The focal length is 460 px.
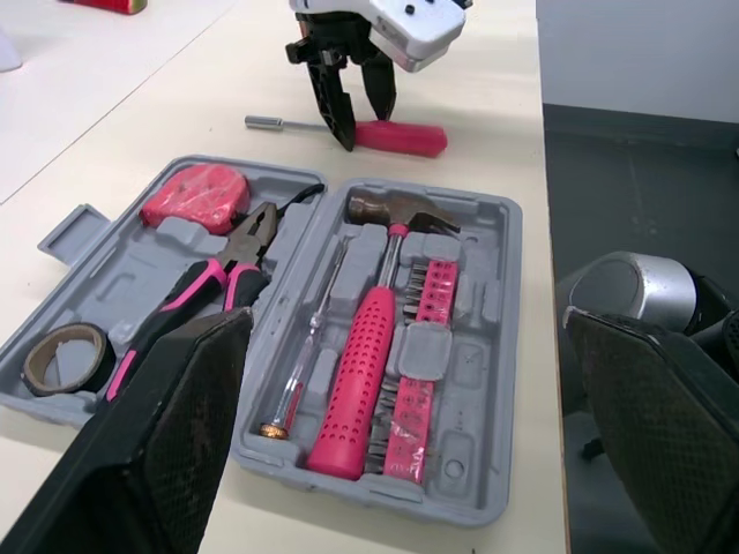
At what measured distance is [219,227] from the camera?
0.29 meters

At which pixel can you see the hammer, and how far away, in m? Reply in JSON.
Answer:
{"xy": [372, 376], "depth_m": 0.211}

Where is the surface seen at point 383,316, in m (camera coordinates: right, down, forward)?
(0.006, 0.019, 0.232)

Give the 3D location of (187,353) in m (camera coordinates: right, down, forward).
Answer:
(-0.029, 0.012, 0.070)

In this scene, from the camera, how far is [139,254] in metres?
0.28

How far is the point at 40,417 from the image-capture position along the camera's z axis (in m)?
0.20

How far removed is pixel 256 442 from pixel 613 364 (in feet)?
0.49

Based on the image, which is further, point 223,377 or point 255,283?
point 255,283

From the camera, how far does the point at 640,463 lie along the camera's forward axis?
0.245ft

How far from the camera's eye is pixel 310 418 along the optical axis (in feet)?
0.70

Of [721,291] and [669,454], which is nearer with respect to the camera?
[669,454]

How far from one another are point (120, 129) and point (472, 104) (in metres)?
0.31

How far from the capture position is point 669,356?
0.228 feet

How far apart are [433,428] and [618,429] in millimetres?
131

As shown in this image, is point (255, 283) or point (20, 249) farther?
point (20, 249)

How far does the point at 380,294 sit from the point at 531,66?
1.154 ft

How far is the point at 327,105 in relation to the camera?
0.34 m

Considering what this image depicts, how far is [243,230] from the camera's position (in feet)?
0.92
